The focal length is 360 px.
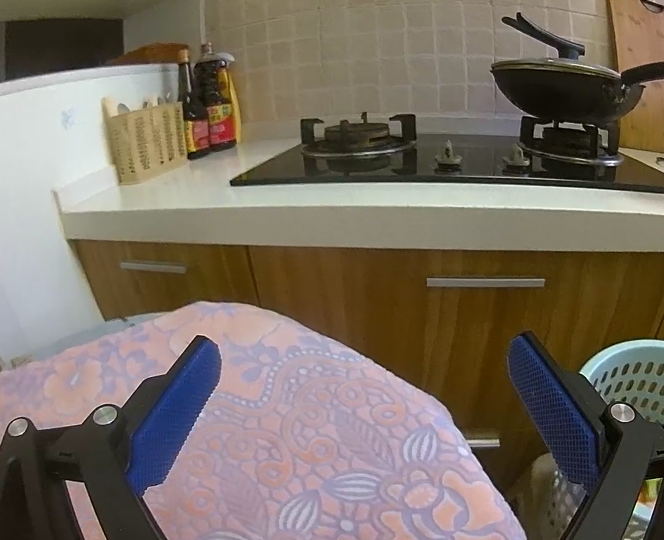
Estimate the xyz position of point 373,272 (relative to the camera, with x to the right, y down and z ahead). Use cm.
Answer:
(5.0, 0.3, 42.6)

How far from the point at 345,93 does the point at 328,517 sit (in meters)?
0.907

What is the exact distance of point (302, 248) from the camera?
434 millimetres

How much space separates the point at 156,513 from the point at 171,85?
913mm

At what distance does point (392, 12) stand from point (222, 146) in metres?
0.554

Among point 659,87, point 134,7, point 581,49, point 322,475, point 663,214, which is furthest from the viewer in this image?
point 134,7

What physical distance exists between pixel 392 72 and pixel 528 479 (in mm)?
939

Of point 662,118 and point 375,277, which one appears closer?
point 375,277

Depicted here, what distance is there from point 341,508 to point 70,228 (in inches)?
24.41

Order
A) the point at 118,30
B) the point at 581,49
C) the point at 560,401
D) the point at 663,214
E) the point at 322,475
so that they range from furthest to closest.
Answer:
the point at 118,30 → the point at 581,49 → the point at 663,214 → the point at 322,475 → the point at 560,401

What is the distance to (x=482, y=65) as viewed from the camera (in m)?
0.731

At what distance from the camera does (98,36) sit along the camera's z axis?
778mm

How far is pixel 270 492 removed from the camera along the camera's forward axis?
0.212m

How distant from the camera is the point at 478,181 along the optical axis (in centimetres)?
40.9

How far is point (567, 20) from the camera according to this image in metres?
0.598

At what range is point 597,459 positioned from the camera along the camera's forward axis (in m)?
0.052

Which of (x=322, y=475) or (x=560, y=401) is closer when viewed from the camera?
(x=560, y=401)

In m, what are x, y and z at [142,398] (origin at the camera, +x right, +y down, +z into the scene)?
(-0.047, 0.032, 0.076)

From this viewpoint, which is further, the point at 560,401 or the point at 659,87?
the point at 659,87

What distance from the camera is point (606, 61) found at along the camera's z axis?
613 mm

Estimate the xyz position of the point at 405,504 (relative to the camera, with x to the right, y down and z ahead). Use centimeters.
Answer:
(4.3, 15.4, 19.6)

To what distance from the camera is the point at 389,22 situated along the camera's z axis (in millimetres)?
737

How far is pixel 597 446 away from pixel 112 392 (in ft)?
1.230
